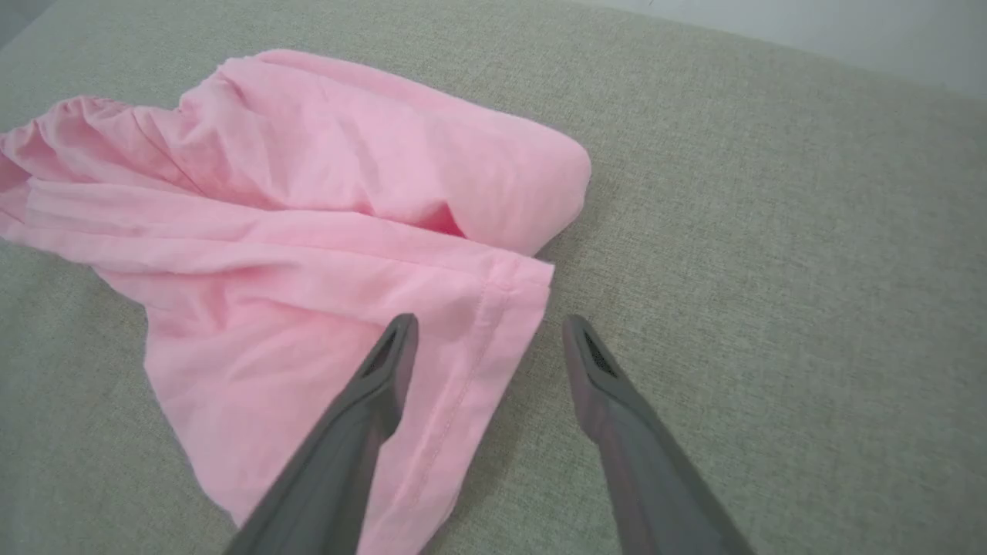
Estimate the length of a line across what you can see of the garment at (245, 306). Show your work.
True span ≈ 20.3 cm
Edge pixels: (192, 465), (328, 58)
Apparent span = √((328 - 192)² + (465 - 58)²) = 429 px
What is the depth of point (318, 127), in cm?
17.3
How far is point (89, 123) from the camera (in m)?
0.18
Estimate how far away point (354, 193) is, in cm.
15.4
